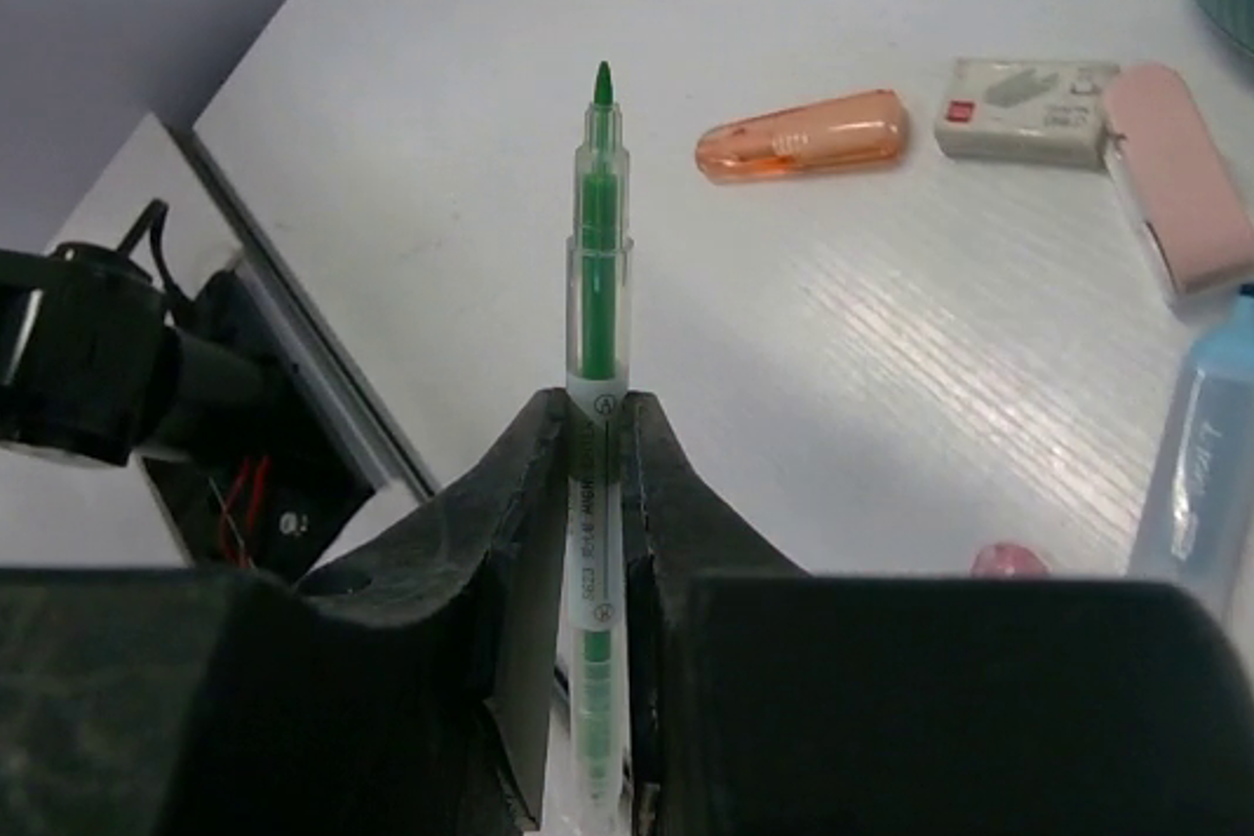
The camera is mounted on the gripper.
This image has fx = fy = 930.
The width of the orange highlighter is 0.026 meters.
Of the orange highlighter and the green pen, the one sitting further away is the orange highlighter.
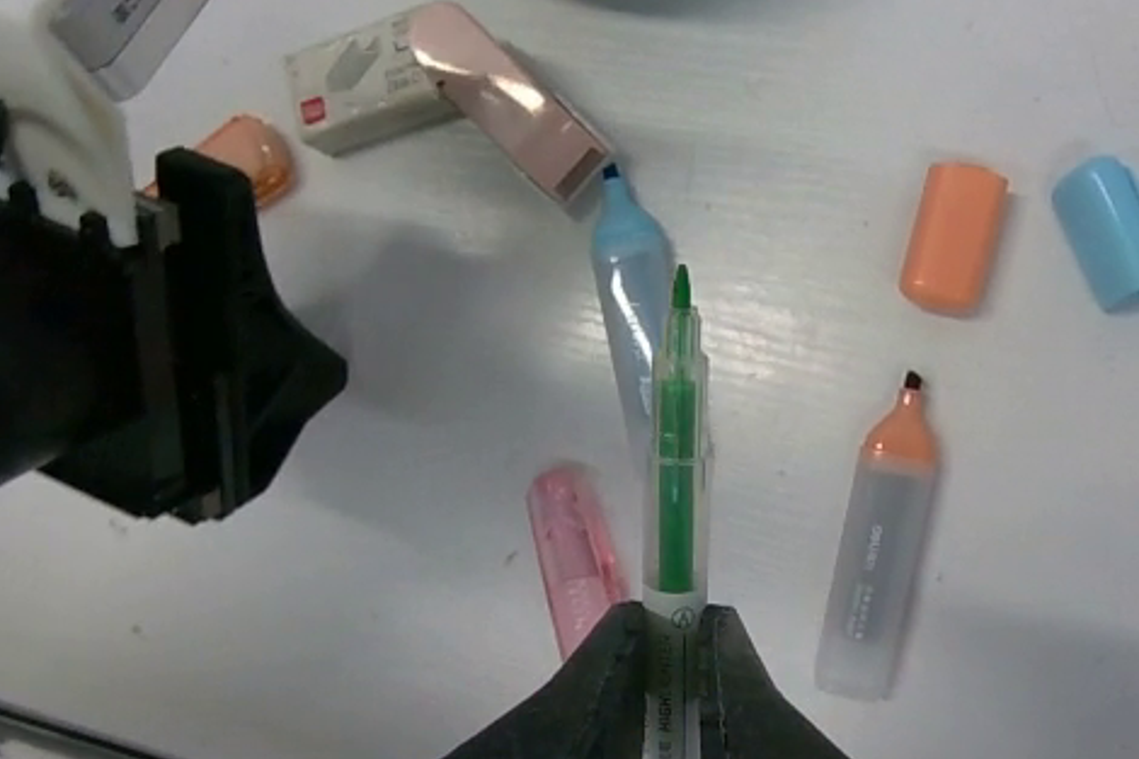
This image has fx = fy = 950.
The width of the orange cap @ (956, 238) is 0.024 meters.
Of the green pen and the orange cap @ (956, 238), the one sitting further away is the orange cap.
